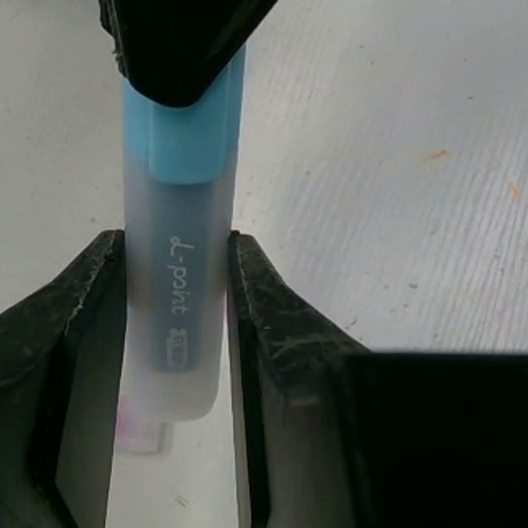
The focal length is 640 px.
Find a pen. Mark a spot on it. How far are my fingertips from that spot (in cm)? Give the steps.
Where the fingertips would meet: pixel (178, 249), depth ≈ 14.9 cm
Pen: pixel (178, 148), depth ≈ 12.3 cm
Forward = object depth − fingertip depth = 12.3 − 14.9 = -2.6 cm
Right of the fingertips ≈ 0.1 cm
Down from the fingertips ≈ -2.2 cm
Total distance = √(forward² + right² + down²) = √((-2.6)² + 0.1² + (-2.2)²) = 3.4 cm
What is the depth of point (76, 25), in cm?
35.0
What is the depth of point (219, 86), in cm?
12.0
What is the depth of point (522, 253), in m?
0.29
